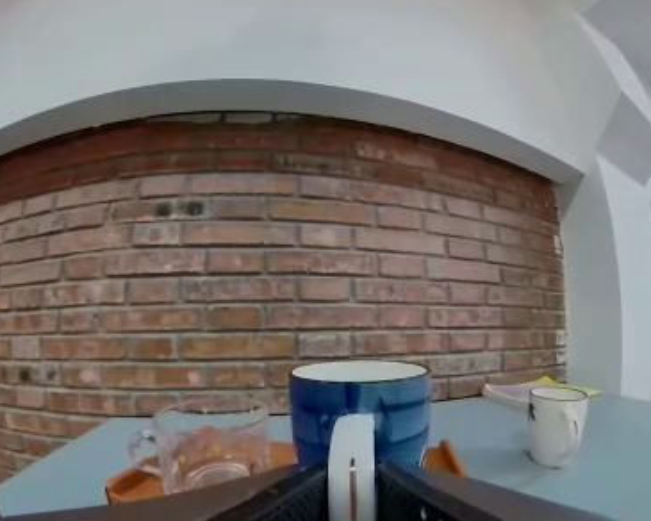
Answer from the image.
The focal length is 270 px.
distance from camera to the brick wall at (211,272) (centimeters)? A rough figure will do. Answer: 55 cm.
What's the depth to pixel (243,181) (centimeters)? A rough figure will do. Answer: 61 cm.
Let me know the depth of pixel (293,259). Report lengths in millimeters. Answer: 577 mm.
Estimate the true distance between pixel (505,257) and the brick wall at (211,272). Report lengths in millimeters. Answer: 741 mm.
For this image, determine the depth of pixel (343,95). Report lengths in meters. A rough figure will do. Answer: 0.56 m.
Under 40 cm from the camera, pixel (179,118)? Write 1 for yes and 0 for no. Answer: 0
